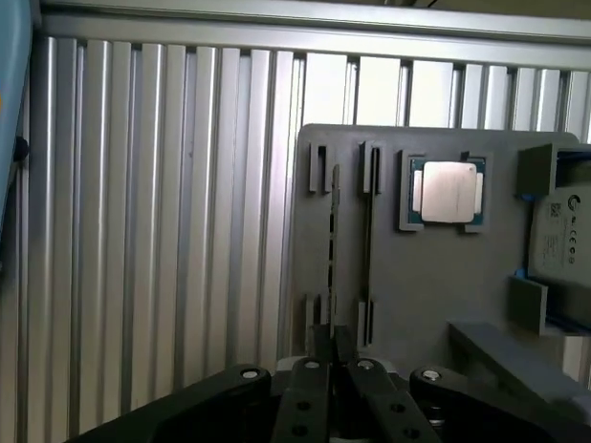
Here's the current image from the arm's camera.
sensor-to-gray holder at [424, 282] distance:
28 cm
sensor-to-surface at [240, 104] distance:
28 cm
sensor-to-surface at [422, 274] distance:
28 cm
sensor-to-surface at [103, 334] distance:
28 cm
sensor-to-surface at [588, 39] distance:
28 cm
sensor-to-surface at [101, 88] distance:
28 cm
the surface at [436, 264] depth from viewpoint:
28 cm
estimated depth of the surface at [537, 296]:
24 cm
